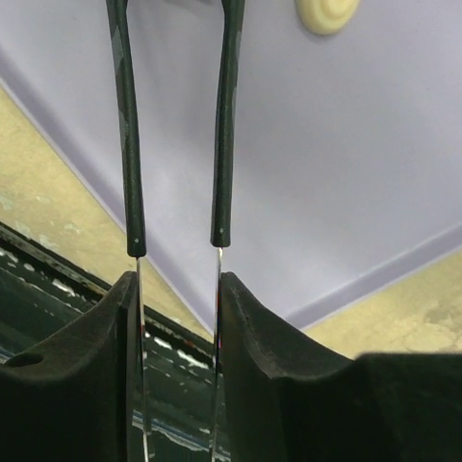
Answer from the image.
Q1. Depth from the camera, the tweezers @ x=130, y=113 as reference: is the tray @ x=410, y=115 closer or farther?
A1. Farther

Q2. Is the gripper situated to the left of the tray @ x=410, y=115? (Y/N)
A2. Y

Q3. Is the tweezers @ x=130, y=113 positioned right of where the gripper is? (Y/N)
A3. N

